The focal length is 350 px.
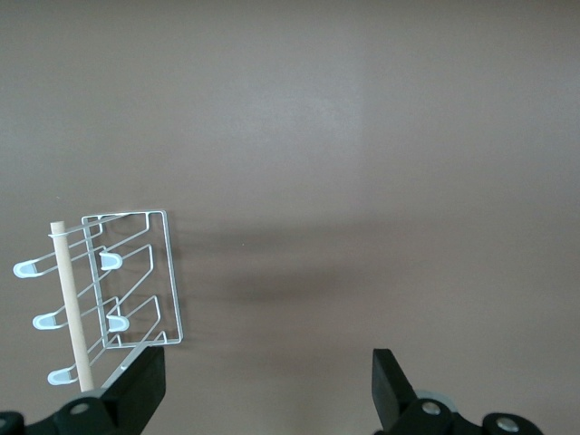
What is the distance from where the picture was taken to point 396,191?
557 mm

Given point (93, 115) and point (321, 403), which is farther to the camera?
point (321, 403)

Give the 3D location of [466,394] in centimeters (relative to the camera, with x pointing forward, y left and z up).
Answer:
(62.3, -31.0, -31.0)

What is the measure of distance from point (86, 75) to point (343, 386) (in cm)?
65.5

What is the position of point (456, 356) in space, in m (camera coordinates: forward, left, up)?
(0.609, -0.286, -0.236)

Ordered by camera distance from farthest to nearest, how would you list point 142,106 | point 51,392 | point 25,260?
point 51,392 → point 25,260 → point 142,106

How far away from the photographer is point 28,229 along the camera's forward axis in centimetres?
56.3

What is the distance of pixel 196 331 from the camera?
59.7 centimetres

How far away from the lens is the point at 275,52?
0.519 metres

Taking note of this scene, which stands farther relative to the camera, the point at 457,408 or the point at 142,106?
the point at 457,408

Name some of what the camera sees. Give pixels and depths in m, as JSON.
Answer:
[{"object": "rack", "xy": [136, 281], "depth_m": 0.582}]

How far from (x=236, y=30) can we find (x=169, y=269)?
385 mm

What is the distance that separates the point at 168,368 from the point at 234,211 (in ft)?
0.995

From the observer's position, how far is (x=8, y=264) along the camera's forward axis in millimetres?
573

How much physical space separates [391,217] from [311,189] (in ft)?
0.446

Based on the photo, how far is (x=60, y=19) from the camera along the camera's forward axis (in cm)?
50.8

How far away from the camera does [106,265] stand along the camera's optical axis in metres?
0.427

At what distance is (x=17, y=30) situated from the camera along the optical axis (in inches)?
20.09
